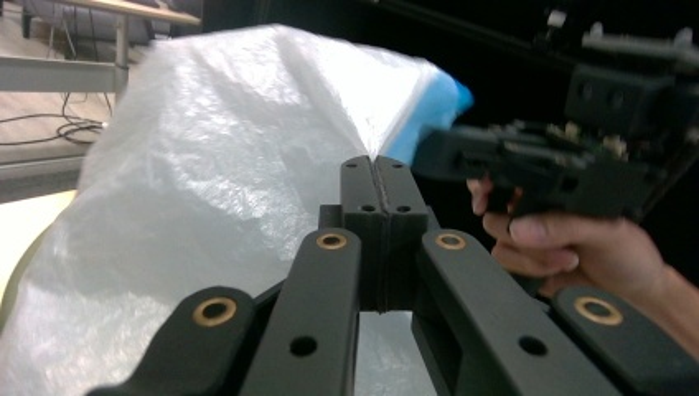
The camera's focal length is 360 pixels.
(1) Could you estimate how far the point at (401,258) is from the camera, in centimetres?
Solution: 8.9
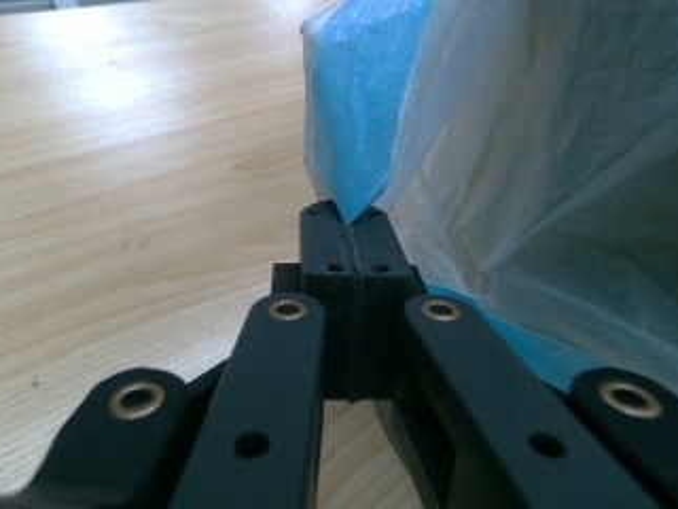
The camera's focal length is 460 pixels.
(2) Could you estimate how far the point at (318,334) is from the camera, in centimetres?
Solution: 7.2
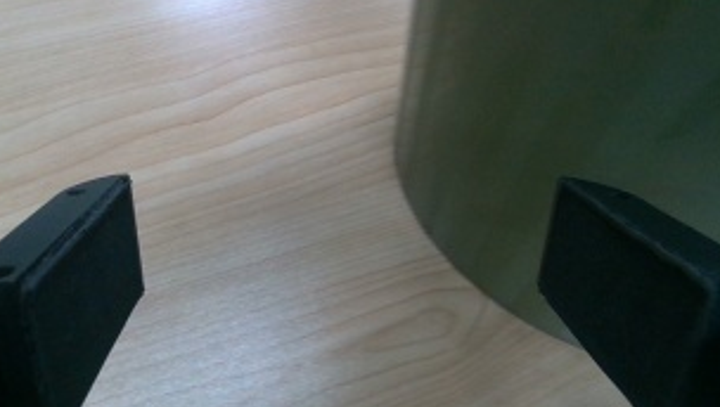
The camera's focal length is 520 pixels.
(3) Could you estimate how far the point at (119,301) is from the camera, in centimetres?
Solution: 8.6
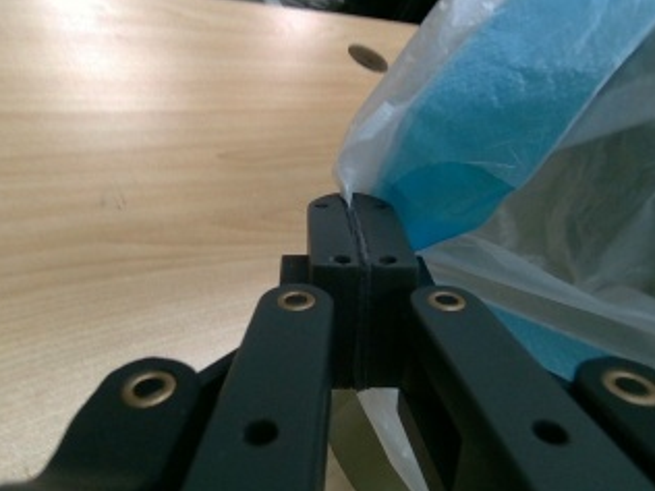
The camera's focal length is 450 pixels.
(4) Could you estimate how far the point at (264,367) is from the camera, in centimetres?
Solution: 6.2
